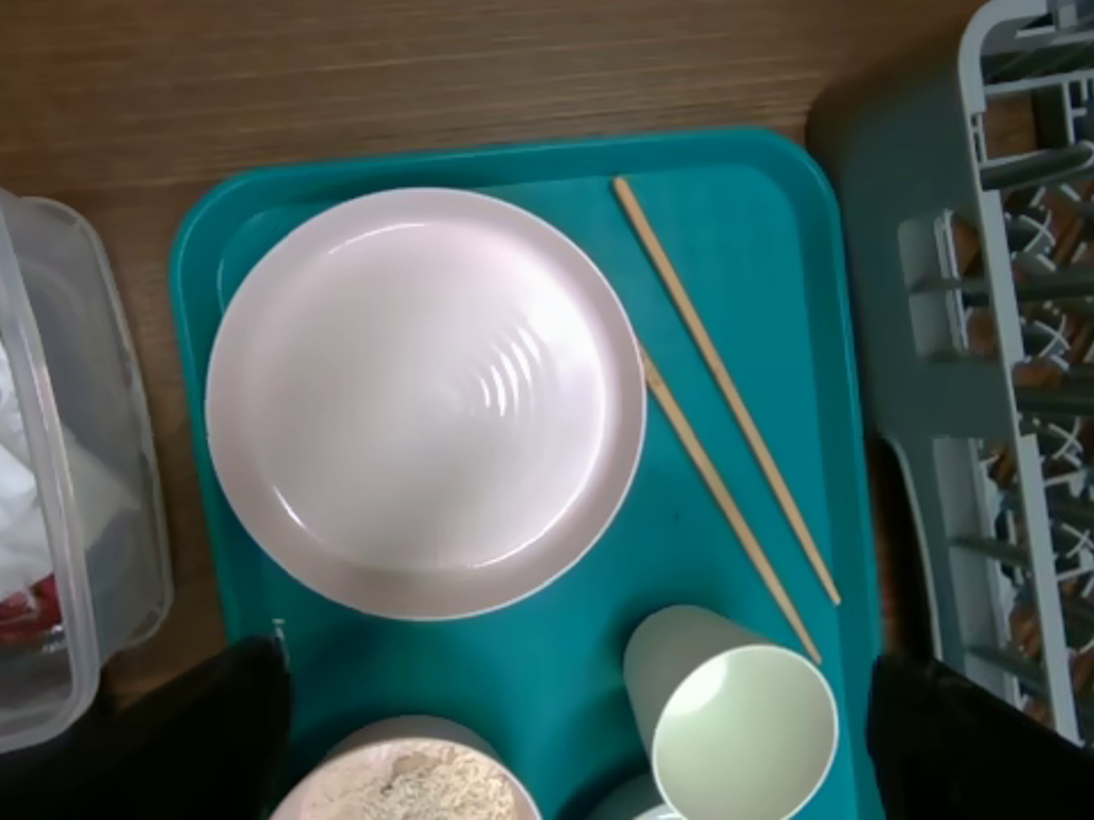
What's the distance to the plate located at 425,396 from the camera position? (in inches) Somewhere near 13.2 in.
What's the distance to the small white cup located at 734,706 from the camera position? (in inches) Somewhere near 12.6 in.
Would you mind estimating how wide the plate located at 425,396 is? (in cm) roughly 18.7 cm
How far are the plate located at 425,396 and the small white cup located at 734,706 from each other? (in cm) Close to 19.2 cm.
